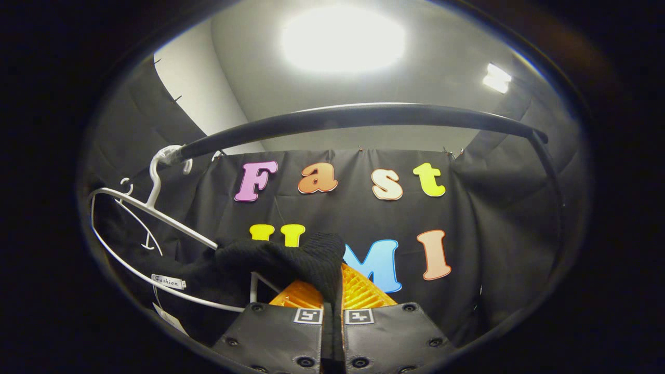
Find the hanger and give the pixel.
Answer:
[156,213]

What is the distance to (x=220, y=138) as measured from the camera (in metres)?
0.090

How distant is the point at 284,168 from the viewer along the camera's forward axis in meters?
1.033

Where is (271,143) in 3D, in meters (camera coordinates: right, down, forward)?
(-1.164, -1.005, 2.816)

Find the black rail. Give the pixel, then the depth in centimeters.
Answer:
(363, 115), 7.9 centimeters

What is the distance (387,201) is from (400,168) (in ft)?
0.987

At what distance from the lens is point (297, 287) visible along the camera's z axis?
90 millimetres

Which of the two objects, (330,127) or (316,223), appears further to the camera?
(316,223)

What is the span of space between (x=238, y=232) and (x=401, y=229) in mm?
800

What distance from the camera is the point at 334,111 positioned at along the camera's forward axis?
80 mm

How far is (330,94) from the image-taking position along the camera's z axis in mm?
1885

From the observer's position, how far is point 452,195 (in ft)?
2.487

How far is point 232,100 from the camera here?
1.822m

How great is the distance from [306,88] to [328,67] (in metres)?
0.447

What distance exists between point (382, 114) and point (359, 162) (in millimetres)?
968

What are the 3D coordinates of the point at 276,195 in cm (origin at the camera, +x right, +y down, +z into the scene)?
(-32.6, 2.6, 89.5)

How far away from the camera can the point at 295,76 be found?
157.7 centimetres

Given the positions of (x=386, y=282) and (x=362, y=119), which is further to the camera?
(x=386, y=282)

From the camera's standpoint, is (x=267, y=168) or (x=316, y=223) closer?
(x=316, y=223)
